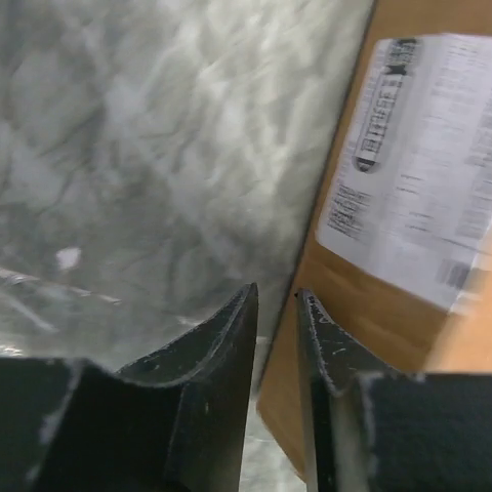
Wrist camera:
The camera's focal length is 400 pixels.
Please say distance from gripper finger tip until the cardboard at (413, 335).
0.051 m
